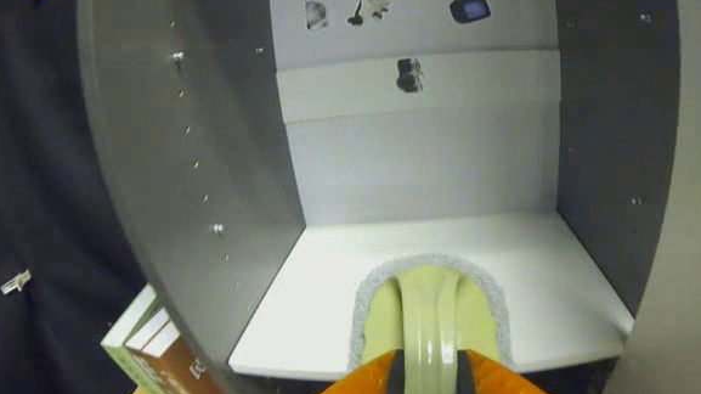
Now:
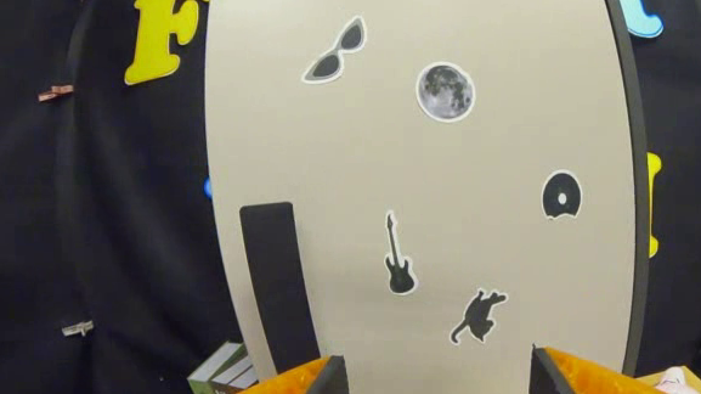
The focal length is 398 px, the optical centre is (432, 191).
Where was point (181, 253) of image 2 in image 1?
[99, 177]
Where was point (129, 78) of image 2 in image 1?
out of view
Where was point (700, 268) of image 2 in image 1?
out of view
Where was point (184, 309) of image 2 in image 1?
[111, 243]
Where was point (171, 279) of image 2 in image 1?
[93, 209]
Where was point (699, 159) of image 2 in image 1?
out of view
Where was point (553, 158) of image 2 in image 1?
moved
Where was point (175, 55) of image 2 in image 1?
out of view
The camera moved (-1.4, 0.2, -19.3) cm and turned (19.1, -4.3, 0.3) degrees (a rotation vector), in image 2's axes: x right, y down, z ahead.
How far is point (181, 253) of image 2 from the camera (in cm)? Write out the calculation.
Same point in image 1: (99, 177)
Lens distortion: too large to triangulate
Estimated depth ≈ 77.9 cm
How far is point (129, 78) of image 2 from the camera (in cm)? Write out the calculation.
Same point in image 1: out of view, so can't triangulate
Estimated depth ≈ 74.3 cm
